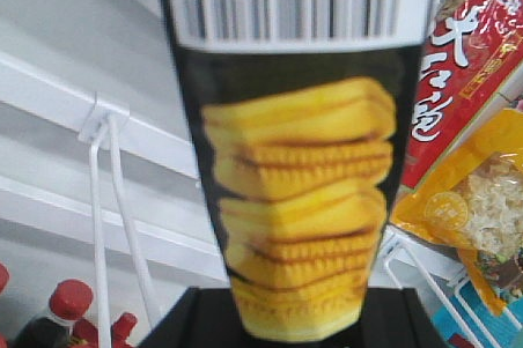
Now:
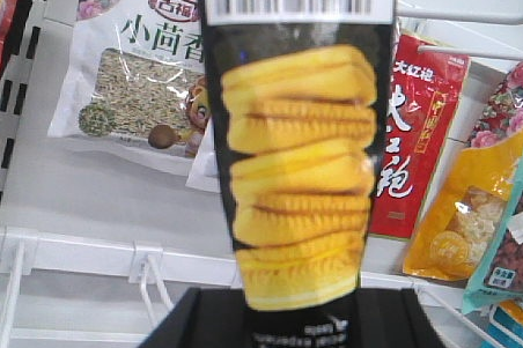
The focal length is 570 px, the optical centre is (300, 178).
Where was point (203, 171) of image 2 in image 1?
hidden
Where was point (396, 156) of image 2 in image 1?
[438, 93]
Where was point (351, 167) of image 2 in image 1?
moved
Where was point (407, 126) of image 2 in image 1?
[465, 61]
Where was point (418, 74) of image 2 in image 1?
[503, 1]
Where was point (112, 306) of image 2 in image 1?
[50, 160]
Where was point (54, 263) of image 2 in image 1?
out of view
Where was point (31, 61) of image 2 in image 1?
out of view
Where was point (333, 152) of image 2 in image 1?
moved
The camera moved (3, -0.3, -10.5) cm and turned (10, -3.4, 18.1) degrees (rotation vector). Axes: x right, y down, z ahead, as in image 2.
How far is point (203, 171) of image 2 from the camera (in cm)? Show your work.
In image 1: hidden, so can't triangulate
Depth by eye ≈ 46.8 cm
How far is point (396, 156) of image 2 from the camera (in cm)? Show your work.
In image 1: (438, 93)
Lens distortion: small
With the camera's turn undone = (438, 93) rotated by (-10, 3.4, -18.1) degrees = (453, 147)
Shift in x = 453 − 396 = 57 px
Pixels from centre = 453 − 300 = 153 px
Depth = (focal length × move right − pixels from centre × move ahead) ÷ shift = (570 × 3 − 153 × (-10.5)) ÷ 57 = (1710 − (-1606.5)) ÷ 57 = 3316.5 ÷ 57 = 58.2 cm
